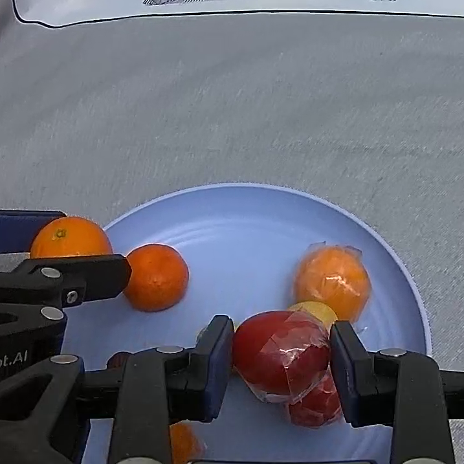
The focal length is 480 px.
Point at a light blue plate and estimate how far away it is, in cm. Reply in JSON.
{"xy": [241, 236], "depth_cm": 28.1}
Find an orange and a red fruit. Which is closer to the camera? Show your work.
Orange: pixel (158, 280), depth ≈ 24.3 cm
Red fruit: pixel (281, 350), depth ≈ 13.5 cm
Compare the depths: 13.5 < 24.3
Closer: red fruit
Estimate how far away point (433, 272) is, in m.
0.265
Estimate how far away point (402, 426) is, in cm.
7.0
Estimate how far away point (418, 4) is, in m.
0.462
